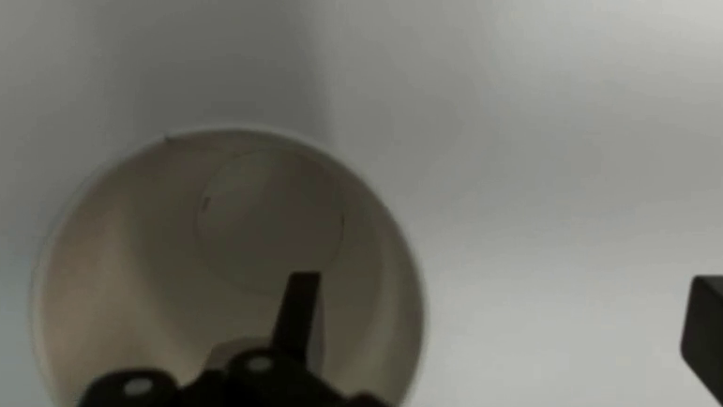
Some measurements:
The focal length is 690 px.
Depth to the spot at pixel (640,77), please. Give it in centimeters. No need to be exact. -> 28 centimeters
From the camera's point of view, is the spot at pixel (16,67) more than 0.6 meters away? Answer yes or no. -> No
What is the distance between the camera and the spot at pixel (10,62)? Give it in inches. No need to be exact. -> 10 inches
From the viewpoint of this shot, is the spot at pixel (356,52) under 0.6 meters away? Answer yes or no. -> Yes
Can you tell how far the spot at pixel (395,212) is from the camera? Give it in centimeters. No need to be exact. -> 28 centimeters
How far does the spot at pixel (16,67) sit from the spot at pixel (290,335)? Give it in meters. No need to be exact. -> 0.19 meters
